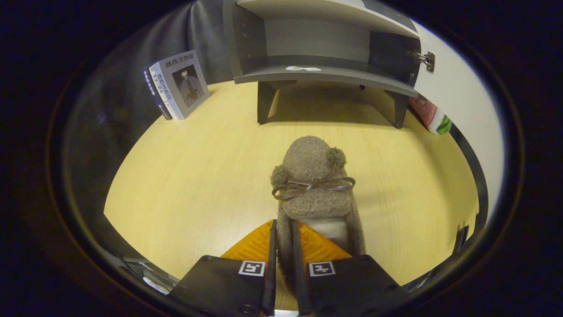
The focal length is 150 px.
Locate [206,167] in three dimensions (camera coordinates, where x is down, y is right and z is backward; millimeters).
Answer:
(16, -131, -240)

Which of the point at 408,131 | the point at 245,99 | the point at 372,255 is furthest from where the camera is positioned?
the point at 245,99

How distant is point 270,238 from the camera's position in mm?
106

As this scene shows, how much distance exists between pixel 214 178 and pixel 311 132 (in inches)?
7.70

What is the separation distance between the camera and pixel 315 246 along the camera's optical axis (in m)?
0.091

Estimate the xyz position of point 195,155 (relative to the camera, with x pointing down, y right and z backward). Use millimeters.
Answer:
(-9, -168, -261)

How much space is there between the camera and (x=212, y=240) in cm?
16.0

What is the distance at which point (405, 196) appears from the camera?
6.93 inches

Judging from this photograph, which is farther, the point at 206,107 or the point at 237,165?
the point at 206,107

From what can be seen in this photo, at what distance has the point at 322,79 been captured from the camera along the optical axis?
0.191m

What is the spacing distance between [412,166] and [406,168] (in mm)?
24

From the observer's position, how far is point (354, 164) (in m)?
0.224

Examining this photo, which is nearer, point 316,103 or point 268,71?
point 268,71

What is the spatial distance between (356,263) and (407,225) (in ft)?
0.596

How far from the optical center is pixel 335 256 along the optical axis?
2.97 inches

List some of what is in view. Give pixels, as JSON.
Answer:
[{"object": "thin brown bow", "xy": [313, 184]}, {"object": "shoe cabinet", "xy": [322, 50]}, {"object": "metal hinge", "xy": [426, 60]}]

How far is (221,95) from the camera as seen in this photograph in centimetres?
43.2

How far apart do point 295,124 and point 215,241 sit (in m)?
0.272
